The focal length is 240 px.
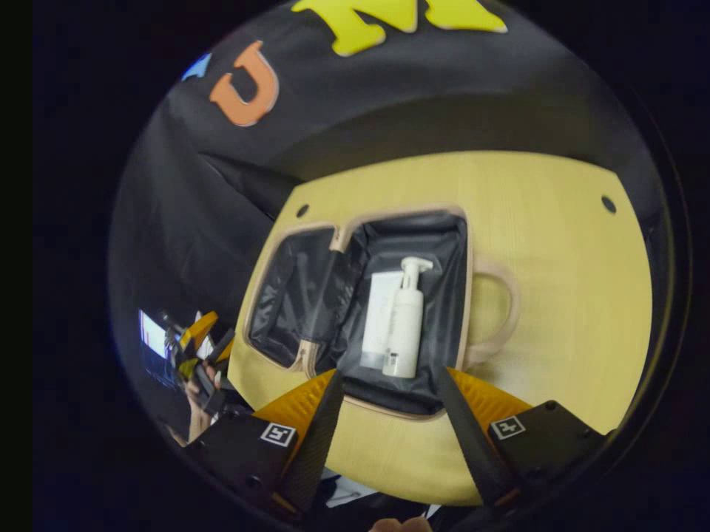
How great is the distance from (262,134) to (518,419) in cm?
67.3

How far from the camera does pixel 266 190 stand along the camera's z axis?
63.0 centimetres

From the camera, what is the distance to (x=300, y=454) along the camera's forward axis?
2.42 inches

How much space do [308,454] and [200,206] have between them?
0.748 meters

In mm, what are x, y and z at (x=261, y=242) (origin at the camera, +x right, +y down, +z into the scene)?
(-323, -97, 793)

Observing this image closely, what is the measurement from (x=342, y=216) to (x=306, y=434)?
48.6cm

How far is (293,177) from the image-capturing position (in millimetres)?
623

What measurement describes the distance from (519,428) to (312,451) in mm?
83

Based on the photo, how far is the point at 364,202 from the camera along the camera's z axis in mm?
498

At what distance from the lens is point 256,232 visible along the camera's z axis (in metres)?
0.748

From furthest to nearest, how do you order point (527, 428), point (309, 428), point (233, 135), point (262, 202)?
1. point (262, 202)
2. point (233, 135)
3. point (309, 428)
4. point (527, 428)

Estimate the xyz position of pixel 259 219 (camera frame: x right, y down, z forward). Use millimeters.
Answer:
(-302, -169, 712)

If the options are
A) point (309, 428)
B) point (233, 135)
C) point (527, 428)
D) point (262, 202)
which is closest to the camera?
point (527, 428)

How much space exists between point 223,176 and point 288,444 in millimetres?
686

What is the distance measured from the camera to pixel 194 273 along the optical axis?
0.805m

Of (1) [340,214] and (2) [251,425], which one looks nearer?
(2) [251,425]

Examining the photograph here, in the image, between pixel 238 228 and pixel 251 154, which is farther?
pixel 238 228

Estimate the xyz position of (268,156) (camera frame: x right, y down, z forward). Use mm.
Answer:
(-230, -323, 540)

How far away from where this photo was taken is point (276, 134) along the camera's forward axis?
0.492 metres

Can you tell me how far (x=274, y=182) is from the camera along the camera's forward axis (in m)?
0.616

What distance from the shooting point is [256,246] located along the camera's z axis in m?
0.798

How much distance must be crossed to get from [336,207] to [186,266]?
65.5cm
